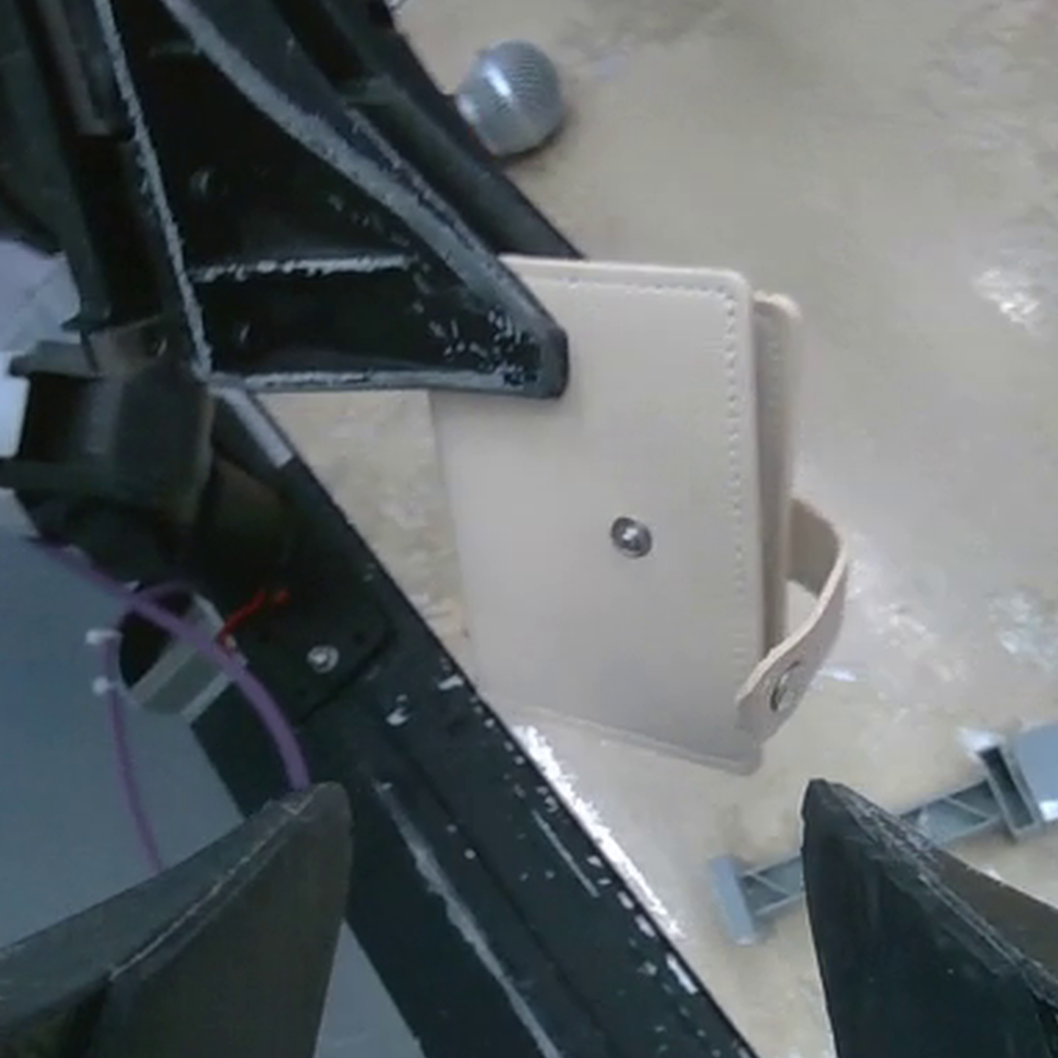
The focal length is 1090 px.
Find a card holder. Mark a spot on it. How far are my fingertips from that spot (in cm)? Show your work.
Where the fingertips would meet: at (568, 807), depth ≈ 14.9 cm
Card holder: at (632, 533), depth ≈ 20.8 cm
Forward = object depth - fingertip depth = 20.8 - 14.9 = 5.9 cm
Right of the fingertips ≈ 1.2 cm
Down from the fingertips ≈ -4.5 cm
Total distance = sqrt(forward^2 + right^2 + down^2) = sqrt(5.9^2 + 1.2^2 + (-4.5)^2) = 7.5 cm
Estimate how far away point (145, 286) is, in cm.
22.5
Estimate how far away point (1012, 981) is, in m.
0.080
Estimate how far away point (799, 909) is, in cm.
41.5
